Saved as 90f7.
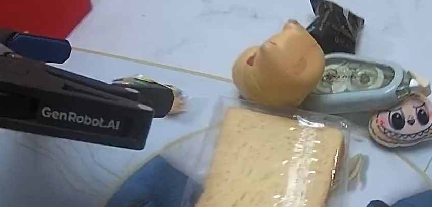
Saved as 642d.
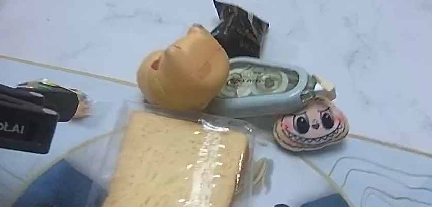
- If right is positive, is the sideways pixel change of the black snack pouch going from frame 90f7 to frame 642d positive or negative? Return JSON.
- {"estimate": "negative"}
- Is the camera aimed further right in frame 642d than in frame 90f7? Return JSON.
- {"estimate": "yes"}
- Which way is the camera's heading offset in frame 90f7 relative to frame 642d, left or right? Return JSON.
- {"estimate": "left"}
